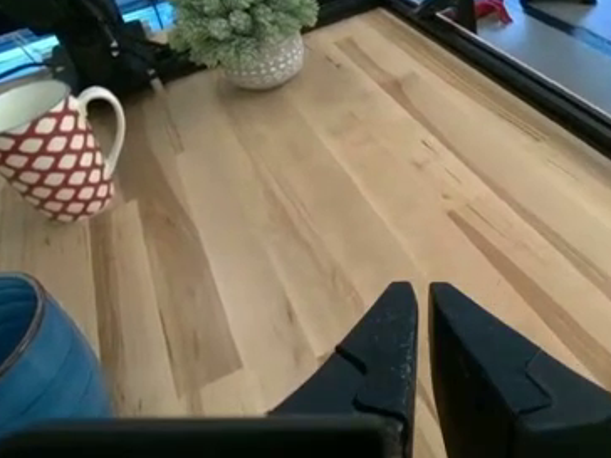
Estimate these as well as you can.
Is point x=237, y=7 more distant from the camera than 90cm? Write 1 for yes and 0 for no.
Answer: 0
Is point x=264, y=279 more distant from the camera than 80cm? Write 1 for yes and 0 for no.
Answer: 0
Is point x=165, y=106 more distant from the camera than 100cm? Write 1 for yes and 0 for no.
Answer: 0
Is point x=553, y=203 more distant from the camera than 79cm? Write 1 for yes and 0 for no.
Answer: 0
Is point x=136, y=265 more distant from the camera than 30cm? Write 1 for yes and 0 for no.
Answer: 1
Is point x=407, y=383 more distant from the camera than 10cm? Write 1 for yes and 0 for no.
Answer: 0
